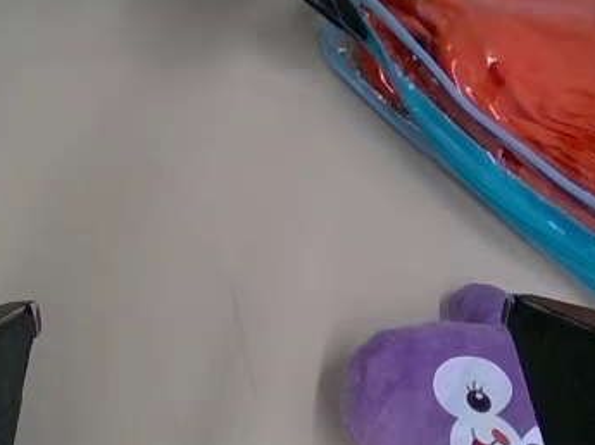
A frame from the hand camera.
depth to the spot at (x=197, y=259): 0.262 m
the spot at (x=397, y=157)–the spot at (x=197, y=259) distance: 0.107 m
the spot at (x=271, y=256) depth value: 0.271 m
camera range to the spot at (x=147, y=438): 0.221 m
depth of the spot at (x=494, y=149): 0.300 m
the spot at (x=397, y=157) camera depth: 0.314 m
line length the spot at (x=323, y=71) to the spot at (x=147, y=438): 0.193 m
